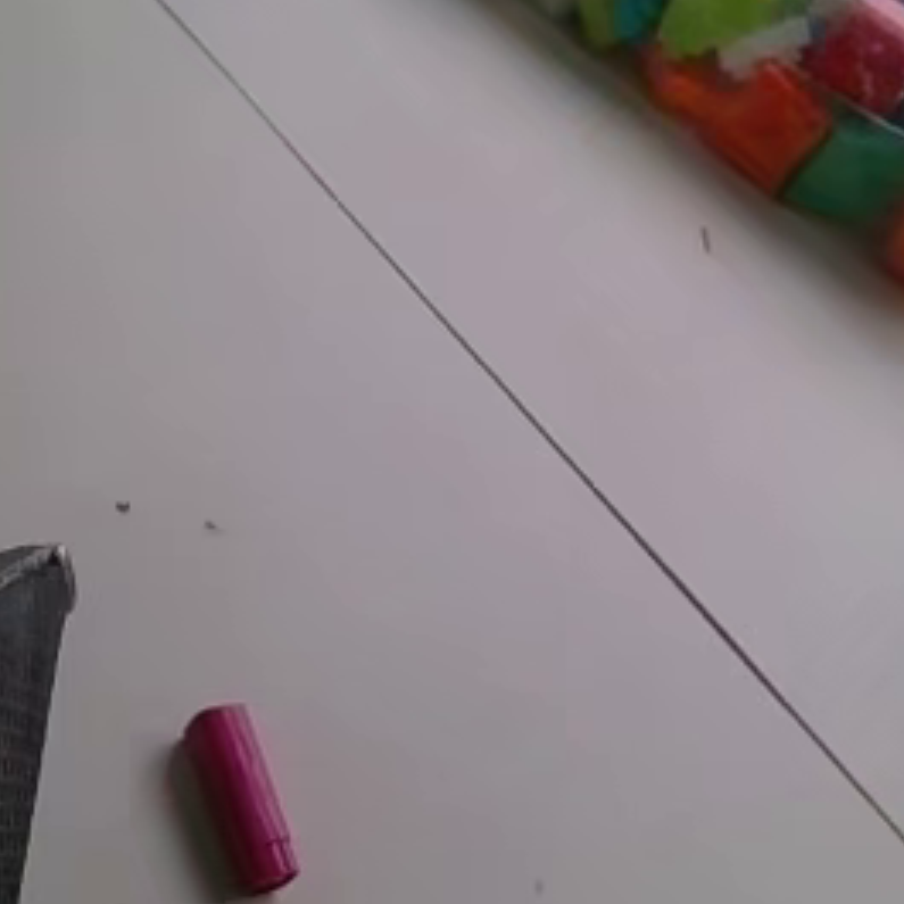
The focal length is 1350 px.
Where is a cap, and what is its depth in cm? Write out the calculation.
Position in the image: (240, 799)
Edge pixels: (206, 707), (274, 893)
Size in the image = √((274 − 206)² + (893 − 707)²) = 198 px
Actual size ≈ 3.3 cm
Distance from the camera = focal length × actual size / size in the image = 1350 × 3.3 / 198 = 22.5 cm
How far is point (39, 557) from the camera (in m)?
0.10
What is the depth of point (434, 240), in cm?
38.4
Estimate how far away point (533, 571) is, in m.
0.31
